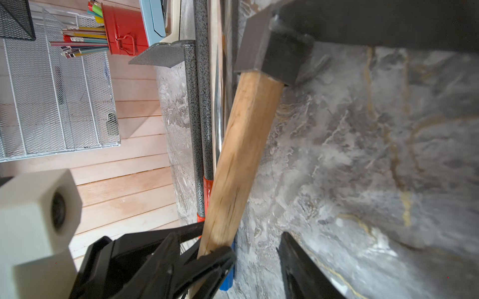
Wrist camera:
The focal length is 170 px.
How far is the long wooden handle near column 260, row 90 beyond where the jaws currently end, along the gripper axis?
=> 1.1 inches
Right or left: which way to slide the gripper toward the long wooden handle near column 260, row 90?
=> Right
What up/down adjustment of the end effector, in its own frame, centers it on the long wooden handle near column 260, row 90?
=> Up: 2.9 inches
